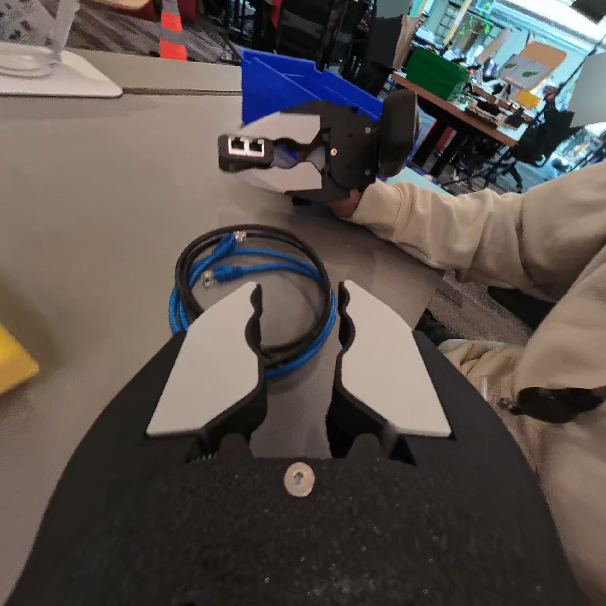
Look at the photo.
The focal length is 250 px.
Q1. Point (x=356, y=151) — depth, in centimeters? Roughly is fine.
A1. roughly 27 cm

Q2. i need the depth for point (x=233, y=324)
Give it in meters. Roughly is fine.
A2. roughly 0.09 m

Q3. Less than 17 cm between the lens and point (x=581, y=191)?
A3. no

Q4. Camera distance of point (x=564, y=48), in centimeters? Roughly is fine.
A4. roughly 409 cm

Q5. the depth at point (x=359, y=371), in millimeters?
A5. roughly 76 mm

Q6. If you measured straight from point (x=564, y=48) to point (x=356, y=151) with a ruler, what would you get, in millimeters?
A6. roughly 6871 mm

